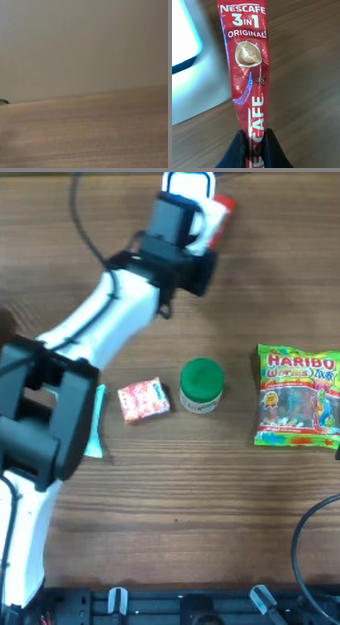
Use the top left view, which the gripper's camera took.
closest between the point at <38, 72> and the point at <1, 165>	the point at <1, 165>
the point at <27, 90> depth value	0.62 m
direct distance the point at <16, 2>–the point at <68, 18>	0.11 m
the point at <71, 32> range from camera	0.58 m
